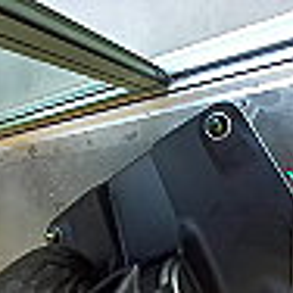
Prompt: How far does the threshold strip at pixel (x=275, y=67) lie from the point of view of this shot?
a: 29 in b: 7 in c: 14 in
Response: a

Prompt: Find the depth of the spot at (x=23, y=38).
a: 12 in b: 6 in c: 22 in
Response: c

Prompt: What depth does the camera see the spot at (x=70, y=60) at?
a: 15 in b: 75 in c: 26 in d: 44 in
Response: c

Prompt: Where along the depth axis is the spot at (x=145, y=279), counting from the camera?
a: 50 in b: 21 in c: 77 in d: 32 in
Response: b

Prompt: Less than 45 in from the camera: is that where the spot at (x=219, y=191) is?
a: No b: Yes
Response: b

Prompt: camera to the spot at (x=23, y=104) distance pls
a: 54 in b: 32 in
Response: a

Prompt: camera distance: the spot at (x=279, y=113) less than the spot at (x=213, y=279)?
a: No b: Yes
Response: a

